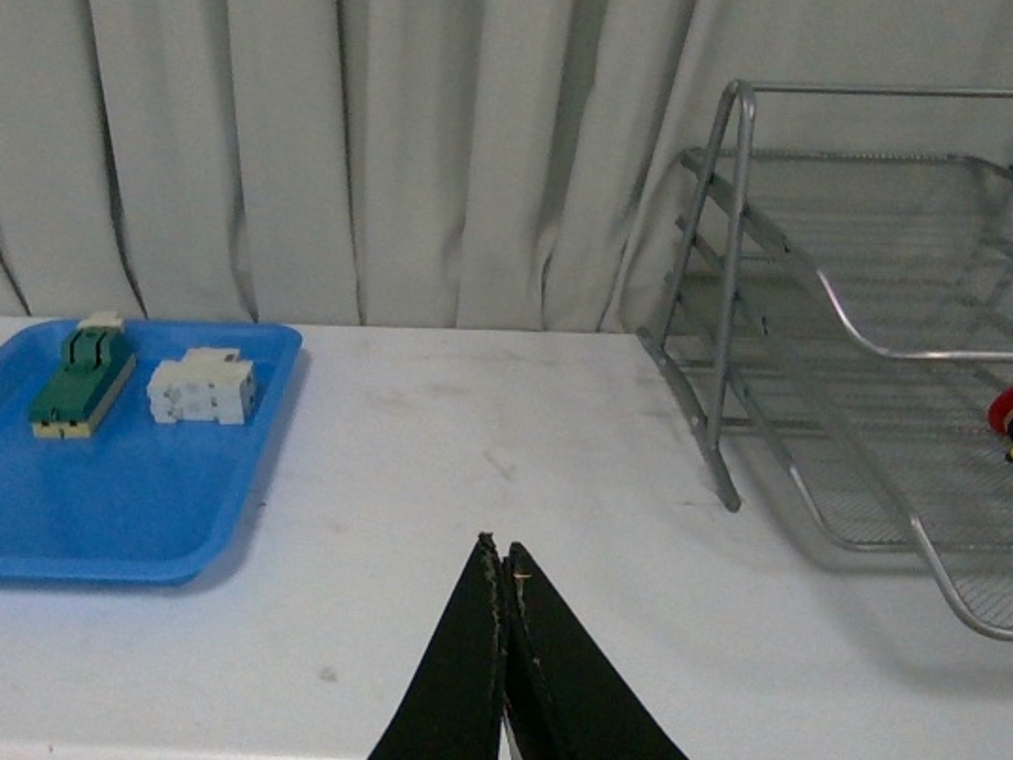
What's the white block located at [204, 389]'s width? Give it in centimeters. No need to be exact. 9
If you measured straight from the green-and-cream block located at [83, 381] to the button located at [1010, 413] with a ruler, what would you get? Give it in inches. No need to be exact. 26
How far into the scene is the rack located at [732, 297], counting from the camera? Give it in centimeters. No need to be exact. 53
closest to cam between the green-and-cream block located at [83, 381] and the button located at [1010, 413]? button
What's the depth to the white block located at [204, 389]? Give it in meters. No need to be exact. 0.61
